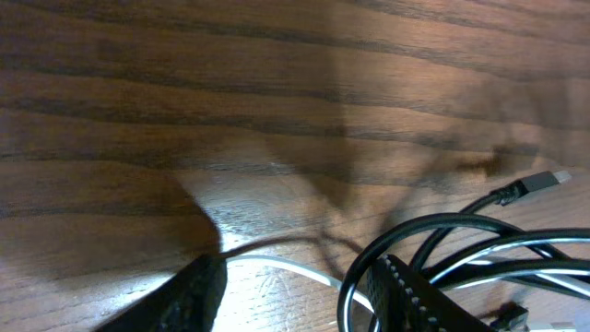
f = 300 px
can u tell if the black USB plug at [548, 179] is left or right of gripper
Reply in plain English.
The lateral correction needed for the black USB plug at [548, 179] is to the right.
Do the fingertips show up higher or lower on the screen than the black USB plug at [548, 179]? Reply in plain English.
The fingertips are lower in the picture.
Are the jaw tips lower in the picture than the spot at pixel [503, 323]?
No.
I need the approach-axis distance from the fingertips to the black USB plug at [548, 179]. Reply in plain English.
Projected onto the approach axis, the distance from the fingertips to the black USB plug at [548, 179] comes to 4.3 cm.
